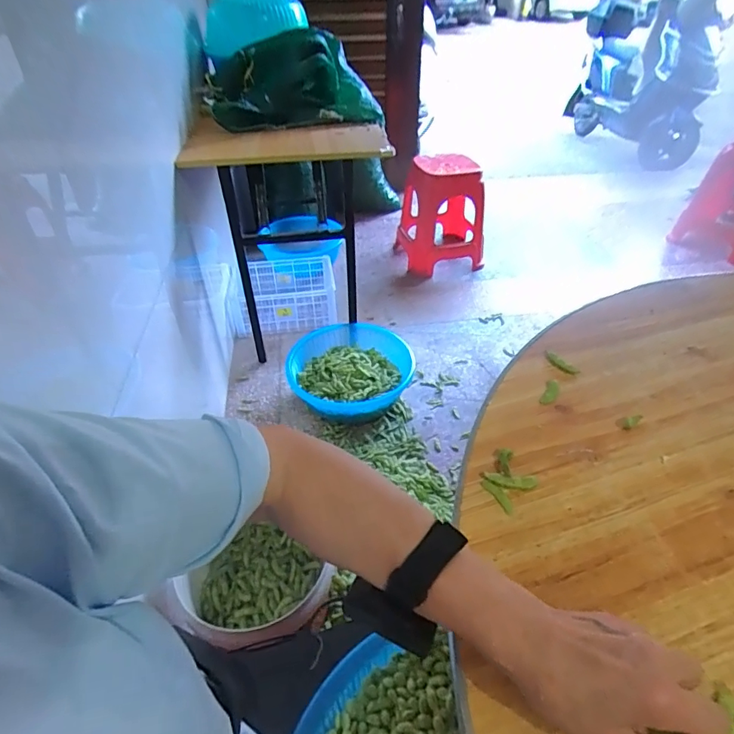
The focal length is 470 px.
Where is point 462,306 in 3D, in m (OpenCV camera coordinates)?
(0.420, -0.265, 2.047)

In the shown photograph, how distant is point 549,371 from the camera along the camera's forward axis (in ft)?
1.951

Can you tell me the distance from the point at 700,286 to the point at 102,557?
87.7 centimetres

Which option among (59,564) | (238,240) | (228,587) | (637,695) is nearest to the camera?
(59,564)

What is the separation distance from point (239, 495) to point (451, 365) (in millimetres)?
1534

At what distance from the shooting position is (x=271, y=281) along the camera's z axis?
2134mm

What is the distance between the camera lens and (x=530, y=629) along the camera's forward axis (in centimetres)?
29.6

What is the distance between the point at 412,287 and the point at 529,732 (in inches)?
76.51

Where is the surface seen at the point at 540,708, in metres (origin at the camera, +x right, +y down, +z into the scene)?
(0.106, 0.208, 0.284)

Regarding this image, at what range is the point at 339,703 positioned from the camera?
45.4cm

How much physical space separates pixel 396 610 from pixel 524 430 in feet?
0.865

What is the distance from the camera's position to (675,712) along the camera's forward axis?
10.41 inches

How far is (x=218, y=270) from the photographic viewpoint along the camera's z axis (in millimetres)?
2107

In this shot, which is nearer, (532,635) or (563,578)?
(532,635)

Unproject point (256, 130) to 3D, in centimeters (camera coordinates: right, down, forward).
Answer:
(-35.0, -75.3, 148.7)

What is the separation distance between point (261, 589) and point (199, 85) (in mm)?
1641

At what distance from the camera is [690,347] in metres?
0.630

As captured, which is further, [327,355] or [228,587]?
[327,355]

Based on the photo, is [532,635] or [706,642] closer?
[532,635]

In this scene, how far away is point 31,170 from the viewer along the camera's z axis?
198.7 cm

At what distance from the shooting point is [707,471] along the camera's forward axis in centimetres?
47.6

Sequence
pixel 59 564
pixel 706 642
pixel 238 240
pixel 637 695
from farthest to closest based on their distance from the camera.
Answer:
pixel 238 240 > pixel 706 642 > pixel 637 695 > pixel 59 564

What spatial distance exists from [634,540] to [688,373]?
28.2 centimetres
